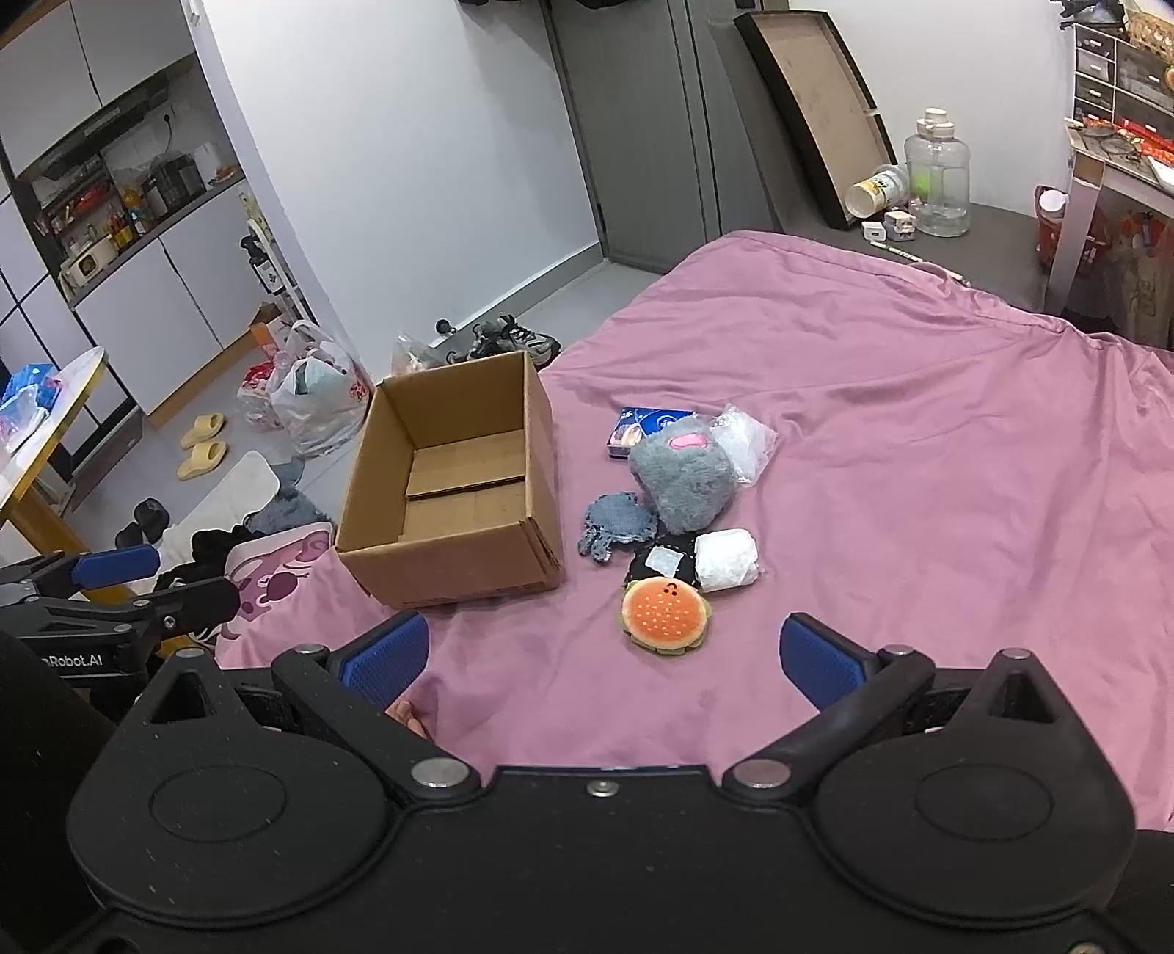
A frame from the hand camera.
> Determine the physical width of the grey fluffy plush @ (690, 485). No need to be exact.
6 cm
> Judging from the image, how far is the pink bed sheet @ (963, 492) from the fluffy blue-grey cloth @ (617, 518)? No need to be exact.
30 cm
